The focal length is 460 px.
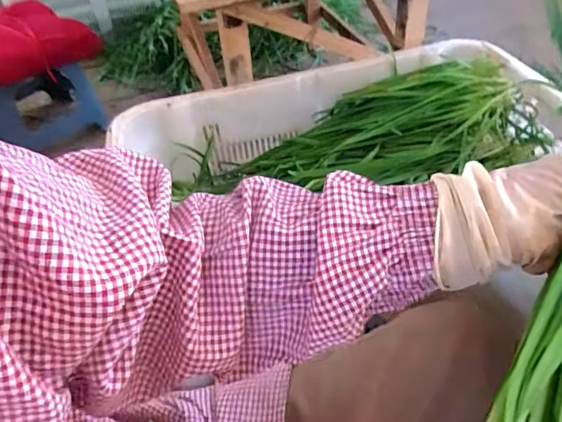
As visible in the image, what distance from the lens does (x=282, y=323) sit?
0.991 feet

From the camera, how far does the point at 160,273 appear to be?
0.766 feet

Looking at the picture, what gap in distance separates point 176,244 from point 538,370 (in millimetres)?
189

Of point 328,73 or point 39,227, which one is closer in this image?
point 39,227

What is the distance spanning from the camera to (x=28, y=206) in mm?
187

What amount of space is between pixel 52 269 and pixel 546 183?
25.5 cm

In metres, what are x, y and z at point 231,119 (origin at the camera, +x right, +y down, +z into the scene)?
(-0.089, -0.169, 0.830)

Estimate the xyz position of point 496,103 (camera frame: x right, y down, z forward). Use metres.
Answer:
(0.312, -0.156, 0.654)

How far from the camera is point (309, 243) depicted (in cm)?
27.6

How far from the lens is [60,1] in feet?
5.966

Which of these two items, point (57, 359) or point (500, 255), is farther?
point (500, 255)

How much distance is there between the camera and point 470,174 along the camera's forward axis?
0.874ft

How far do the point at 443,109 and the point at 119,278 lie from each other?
626mm

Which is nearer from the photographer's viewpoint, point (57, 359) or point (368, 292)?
point (57, 359)

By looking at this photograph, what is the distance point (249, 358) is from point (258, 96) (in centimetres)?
58.6

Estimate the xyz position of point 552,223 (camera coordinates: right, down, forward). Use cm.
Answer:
(15.1, 0.6, 25.5)

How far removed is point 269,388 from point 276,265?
0.517ft

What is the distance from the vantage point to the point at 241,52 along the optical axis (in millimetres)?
976

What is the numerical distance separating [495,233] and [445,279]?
3.8cm

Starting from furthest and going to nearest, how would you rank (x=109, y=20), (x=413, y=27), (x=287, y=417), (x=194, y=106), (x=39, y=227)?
(x=109, y=20) > (x=413, y=27) > (x=194, y=106) > (x=287, y=417) > (x=39, y=227)

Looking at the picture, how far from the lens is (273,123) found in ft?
2.804

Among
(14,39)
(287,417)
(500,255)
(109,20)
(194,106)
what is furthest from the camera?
(109,20)

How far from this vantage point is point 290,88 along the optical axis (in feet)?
2.665
